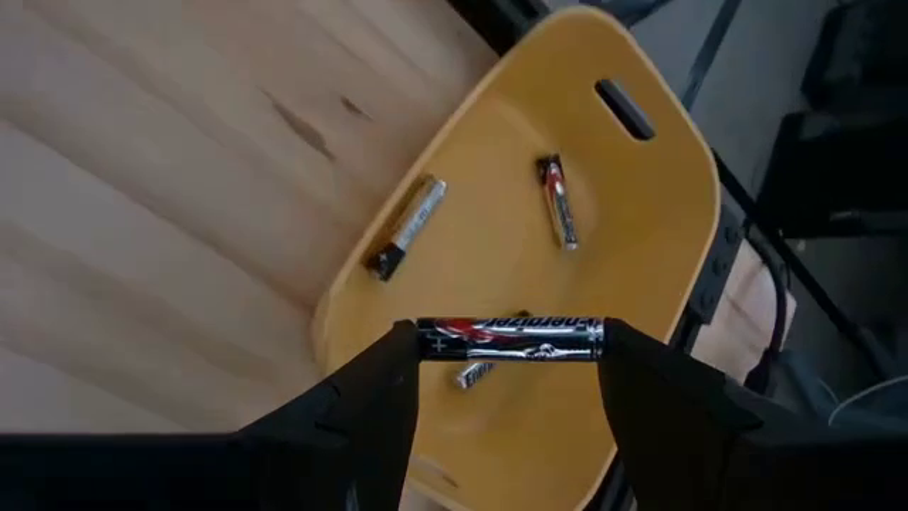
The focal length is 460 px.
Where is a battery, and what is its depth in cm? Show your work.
Position in the image: (383, 263)
Edges: (375, 274), (439, 180)
Size in pixels = sqrt((439 - 375)^2 + (274 - 180)^2) = 114 px
True size ≈ 4.4 cm
Depth = focal length * true size / size in pixels = 460 * 4.4 / 114 = 17.8 cm
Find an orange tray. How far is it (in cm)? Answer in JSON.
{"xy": [512, 444], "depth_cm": 17.2}
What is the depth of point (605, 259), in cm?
20.4
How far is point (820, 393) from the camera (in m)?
1.947
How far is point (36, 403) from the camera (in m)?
0.126
